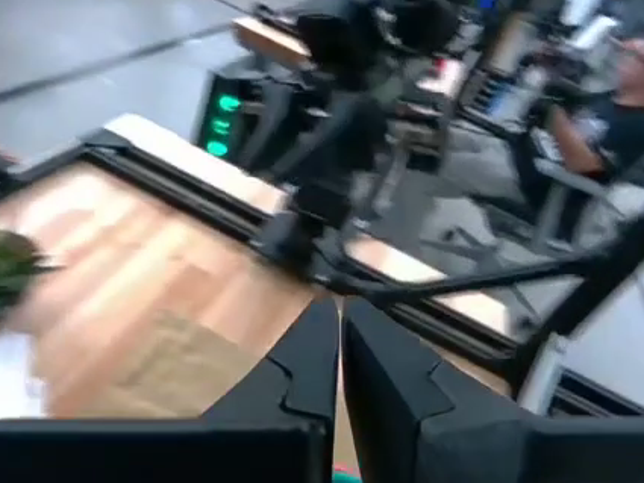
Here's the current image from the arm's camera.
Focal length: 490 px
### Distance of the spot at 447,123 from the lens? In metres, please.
0.374 m

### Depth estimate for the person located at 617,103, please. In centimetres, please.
182.8 cm

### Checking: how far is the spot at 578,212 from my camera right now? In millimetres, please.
1891 mm

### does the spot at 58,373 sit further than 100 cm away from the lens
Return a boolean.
false

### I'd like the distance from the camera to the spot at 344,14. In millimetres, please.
328 mm

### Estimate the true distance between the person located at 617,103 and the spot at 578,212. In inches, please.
16.5 in

